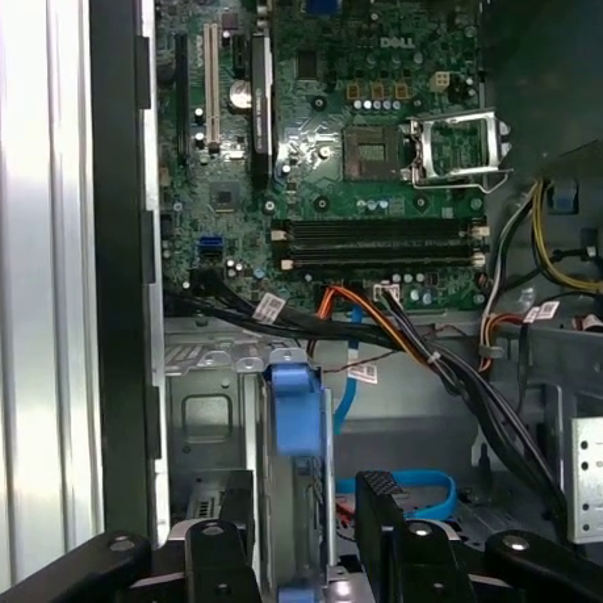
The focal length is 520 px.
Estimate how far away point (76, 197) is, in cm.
39.4
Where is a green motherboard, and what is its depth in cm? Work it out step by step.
Position in the image: (380, 63)
Edge pixels: (317, 297), (321, 15)
Size in pixels = sqrt((321 - 317)^2 + (297 - 15)^2) = 282 px
True size ≈ 21.3 cm
Depth = focal length * true size / size in pixels = 520 * 21.3 / 282 = 39.3 cm
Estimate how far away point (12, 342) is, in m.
0.389
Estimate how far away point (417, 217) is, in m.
0.395
